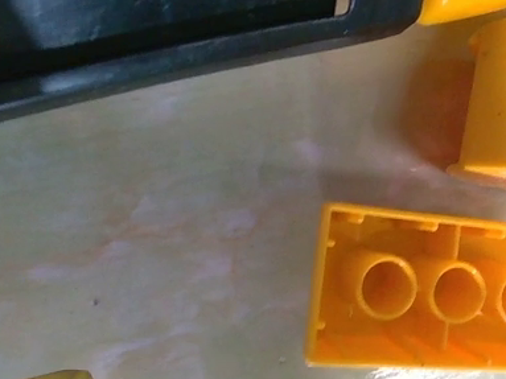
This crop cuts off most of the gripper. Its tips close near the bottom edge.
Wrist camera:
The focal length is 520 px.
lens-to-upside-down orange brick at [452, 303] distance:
0.112 meters
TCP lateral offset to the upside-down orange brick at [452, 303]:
0.031 meters right
